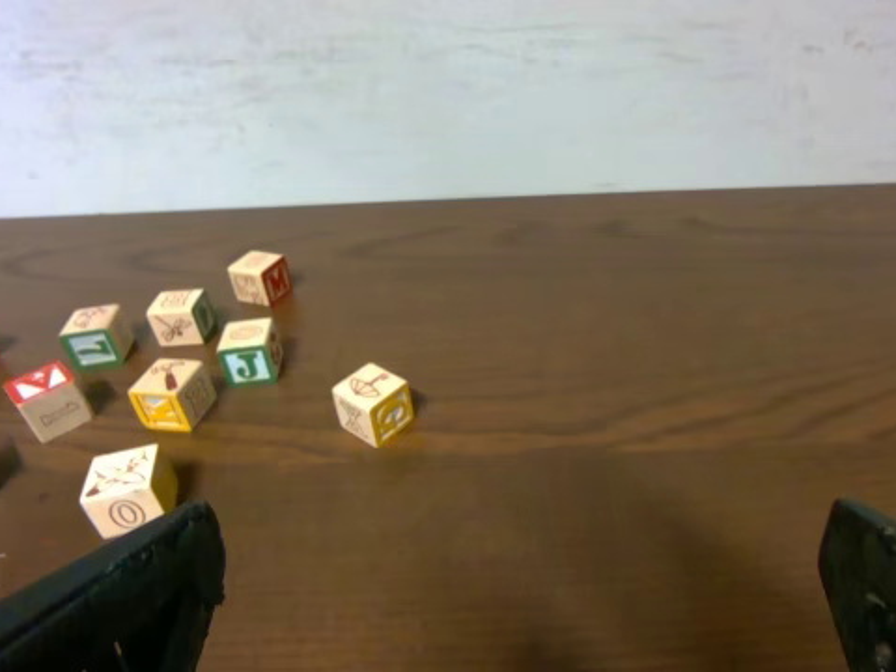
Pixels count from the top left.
Would a line sliding down from the top of the photo reach the block located at (374, 400) before the red-faced cube located at (262, 280)?
a. no b. yes
a
A puck slides from the red-faced cube located at (262, 280) horizontally toward the left border of the image. Will it go over the image's central vertical line?
a. no b. yes
a
Would a rightward sideways sweep of the gripper, in the camera's view, be the direction that could clip the block located at (374, 400)?
a. no b. yes
a
